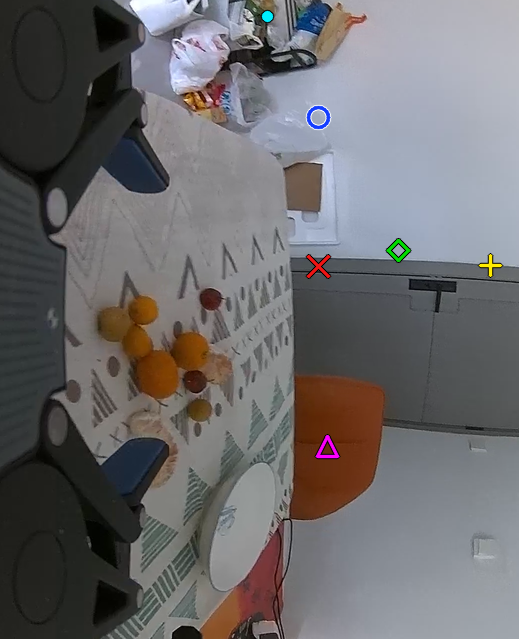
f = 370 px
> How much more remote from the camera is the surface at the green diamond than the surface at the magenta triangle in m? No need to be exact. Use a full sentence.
Taking the surface at the magenta triangle as the reference, the surface at the green diamond is farther away by 0.7 metres.
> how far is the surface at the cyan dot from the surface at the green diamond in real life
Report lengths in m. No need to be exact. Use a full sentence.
The direct distance between the surface at the green diamond and the surface at the cyan dot works out to 1.3 metres.
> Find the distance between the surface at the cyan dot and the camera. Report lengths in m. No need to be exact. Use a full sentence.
Judging by eye, the surface at the cyan dot is 1.4 metres from the camera.
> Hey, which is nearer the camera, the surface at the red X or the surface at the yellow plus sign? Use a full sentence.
Of the surface at the red X and the surface at the yellow plus sign, the shallower in depth is the surface at the yellow plus sign.
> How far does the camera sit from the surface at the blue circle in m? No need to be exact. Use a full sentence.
The camera's distance to the surface at the blue circle comes out to 1.6 metres.
